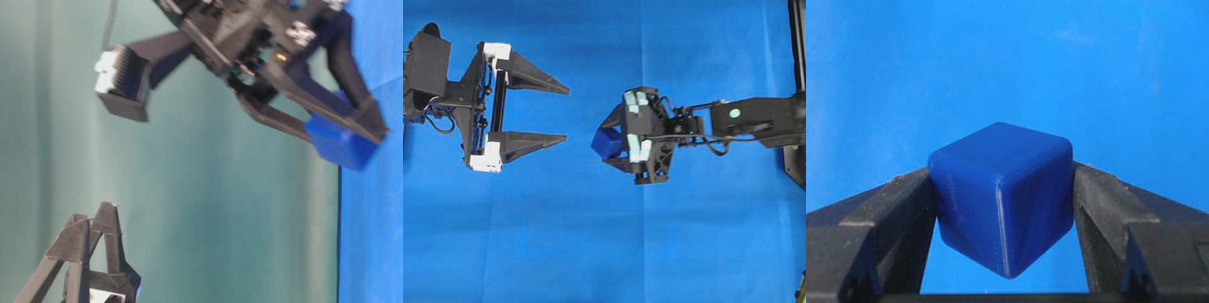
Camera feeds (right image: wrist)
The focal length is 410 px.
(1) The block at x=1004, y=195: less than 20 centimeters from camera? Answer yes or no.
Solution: yes
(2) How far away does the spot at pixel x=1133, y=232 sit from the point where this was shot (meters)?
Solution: 0.088 meters
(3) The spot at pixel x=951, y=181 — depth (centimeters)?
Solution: 12.9 centimeters
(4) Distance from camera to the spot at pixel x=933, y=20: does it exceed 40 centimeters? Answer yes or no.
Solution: no
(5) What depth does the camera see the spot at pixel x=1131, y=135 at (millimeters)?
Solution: 283 millimeters
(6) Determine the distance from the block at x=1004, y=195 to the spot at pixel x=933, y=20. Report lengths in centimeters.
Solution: 21.0 centimeters
